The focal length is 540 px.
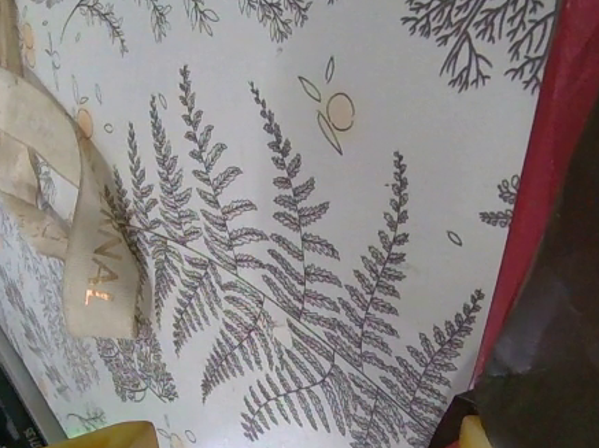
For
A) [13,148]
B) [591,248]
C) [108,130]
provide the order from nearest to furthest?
1. [591,248]
2. [108,130]
3. [13,148]

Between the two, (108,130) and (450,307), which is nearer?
(450,307)

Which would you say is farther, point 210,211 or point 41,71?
point 41,71

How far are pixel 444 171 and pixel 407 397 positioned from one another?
4.7 centimetres

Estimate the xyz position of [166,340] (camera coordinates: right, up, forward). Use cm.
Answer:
(-4.5, -4.0, 18.2)

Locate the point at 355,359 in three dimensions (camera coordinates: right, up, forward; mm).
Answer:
(12, -30, 116)

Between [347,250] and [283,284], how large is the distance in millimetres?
24

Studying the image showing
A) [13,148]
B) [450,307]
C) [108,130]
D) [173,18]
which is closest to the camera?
[450,307]

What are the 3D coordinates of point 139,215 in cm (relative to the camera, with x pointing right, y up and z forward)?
(-5.3, 0.3, 17.8)

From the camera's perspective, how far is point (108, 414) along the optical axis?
0.240 m

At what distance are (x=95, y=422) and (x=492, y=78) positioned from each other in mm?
248

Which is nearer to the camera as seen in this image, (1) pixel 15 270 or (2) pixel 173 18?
(2) pixel 173 18

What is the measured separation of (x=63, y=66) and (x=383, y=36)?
149 mm

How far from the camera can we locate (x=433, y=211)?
9.4 cm

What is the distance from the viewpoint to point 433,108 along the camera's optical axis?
0.090 meters

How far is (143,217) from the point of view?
0.176 meters

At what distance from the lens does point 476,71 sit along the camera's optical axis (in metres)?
0.084

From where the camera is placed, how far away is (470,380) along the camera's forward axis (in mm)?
95

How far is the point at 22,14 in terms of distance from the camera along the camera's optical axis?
0.220 m

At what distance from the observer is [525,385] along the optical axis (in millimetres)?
80

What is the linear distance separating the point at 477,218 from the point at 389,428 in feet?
0.168

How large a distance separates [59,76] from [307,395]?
0.508ft

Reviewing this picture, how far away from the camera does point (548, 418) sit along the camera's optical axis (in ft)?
0.249
